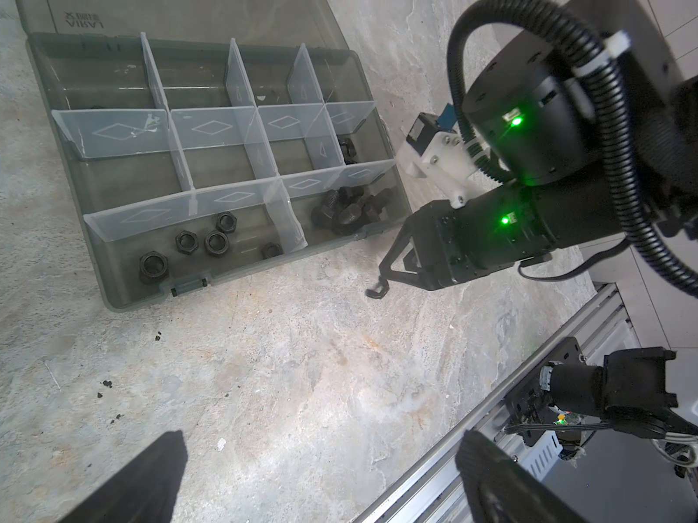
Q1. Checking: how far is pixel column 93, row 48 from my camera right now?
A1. The camera is 0.219m from pixel column 93, row 48.

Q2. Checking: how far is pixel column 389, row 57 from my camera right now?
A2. The camera is 0.452m from pixel column 389, row 57.

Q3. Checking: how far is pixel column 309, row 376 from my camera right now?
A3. The camera is 0.289m from pixel column 309, row 376.

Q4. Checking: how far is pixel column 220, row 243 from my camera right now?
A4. The camera is 0.267m from pixel column 220, row 243.

